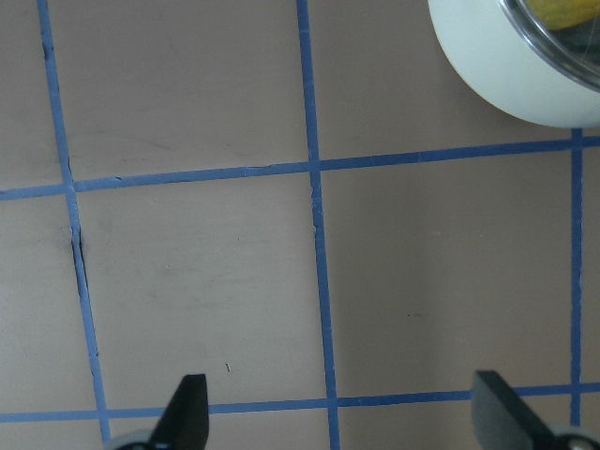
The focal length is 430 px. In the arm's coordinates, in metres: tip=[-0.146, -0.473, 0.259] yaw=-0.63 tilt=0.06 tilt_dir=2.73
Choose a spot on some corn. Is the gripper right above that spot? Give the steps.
Corn: pixel (557, 14)
Going straight down, the gripper lands at: (331, 254)
Offset right in the picture ≈ 0.167 m
Offset up in the picture ≈ 0.191 m
Picture right, in the arm's axes = (cos(yaw), sin(yaw)) = (cos(-0.63), sin(-0.63)) = (0.808, -0.589)
Picture up, in the arm's axes = (-sin(yaw), cos(yaw)) = (0.589, 0.808)
Move = offset right × picture right + offset up × picture up = 0.167 × (0.808, -0.589) + 0.191 × (0.589, 0.808) = (0.247, 0.056) m
Target = tip + move = (-0.146, -0.473) + (0.247, 0.056) = (0.101, -0.417) m
Distance to move = √(0.247² + 0.056²) = 0.253 m
Lined up (within 0.02 m)? 0.253 ≥ 0.02, so no
